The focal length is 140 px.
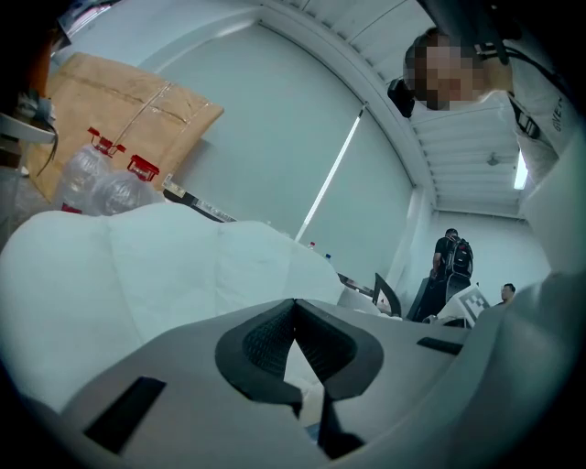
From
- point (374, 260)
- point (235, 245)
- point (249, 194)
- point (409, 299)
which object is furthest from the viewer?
point (409, 299)

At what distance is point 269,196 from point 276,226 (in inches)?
9.47

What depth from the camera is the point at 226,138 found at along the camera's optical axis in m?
0.812

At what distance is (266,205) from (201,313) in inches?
34.48

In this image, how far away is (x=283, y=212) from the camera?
3.556ft

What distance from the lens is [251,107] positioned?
2.769ft

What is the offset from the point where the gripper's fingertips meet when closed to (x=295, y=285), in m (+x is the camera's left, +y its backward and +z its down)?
(0.004, -0.287, 0.103)

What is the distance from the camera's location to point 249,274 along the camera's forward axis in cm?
33.0

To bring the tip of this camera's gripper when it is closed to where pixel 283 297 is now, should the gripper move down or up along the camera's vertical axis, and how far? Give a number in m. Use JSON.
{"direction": "down", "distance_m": 0.128}

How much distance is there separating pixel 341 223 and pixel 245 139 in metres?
1.138

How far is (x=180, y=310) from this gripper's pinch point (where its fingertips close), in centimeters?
24.0

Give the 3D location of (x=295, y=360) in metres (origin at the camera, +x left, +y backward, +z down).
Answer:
(-0.004, -0.308, 0.360)

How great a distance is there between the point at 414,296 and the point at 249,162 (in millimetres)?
3484

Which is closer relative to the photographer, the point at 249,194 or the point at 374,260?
the point at 249,194

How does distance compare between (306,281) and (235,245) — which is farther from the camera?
(306,281)

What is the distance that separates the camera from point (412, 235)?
1.982m

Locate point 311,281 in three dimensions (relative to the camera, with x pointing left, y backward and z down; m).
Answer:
(-0.056, -0.421, 0.154)

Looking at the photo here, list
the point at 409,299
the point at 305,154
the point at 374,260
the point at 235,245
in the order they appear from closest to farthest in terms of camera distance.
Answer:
the point at 235,245 < the point at 305,154 < the point at 374,260 < the point at 409,299

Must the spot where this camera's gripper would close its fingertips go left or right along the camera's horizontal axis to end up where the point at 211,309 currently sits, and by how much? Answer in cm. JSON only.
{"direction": "left", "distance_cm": 18.5}

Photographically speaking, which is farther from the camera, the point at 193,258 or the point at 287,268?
the point at 287,268

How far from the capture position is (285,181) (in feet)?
3.474

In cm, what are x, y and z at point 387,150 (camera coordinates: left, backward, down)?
(-144.3, -170.0, -126.9)

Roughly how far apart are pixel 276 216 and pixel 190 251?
0.841 m

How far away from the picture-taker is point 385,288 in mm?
1008

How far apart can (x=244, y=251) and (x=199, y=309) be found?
174mm

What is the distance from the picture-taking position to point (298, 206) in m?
1.140

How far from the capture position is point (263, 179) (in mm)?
980
